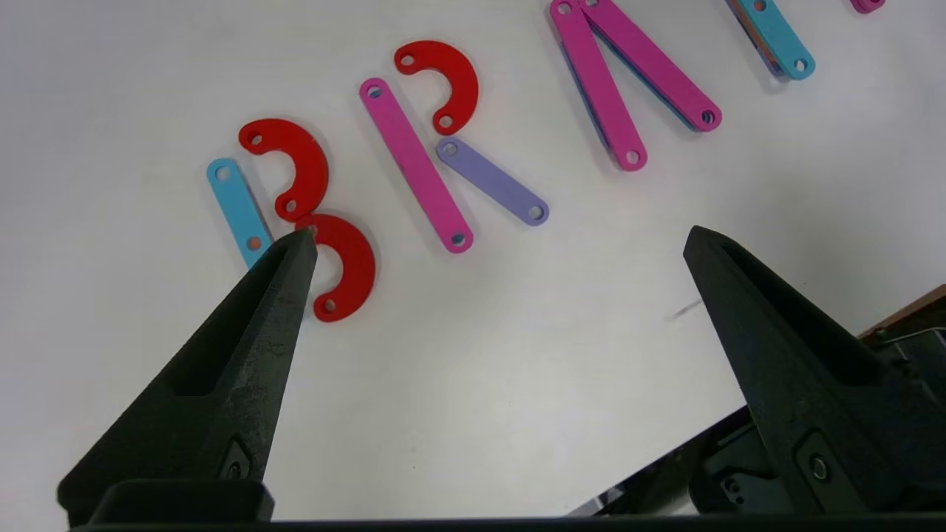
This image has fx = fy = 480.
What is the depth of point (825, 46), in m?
0.338
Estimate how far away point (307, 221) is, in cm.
31.1
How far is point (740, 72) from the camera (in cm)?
33.4
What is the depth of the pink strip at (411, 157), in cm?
31.9
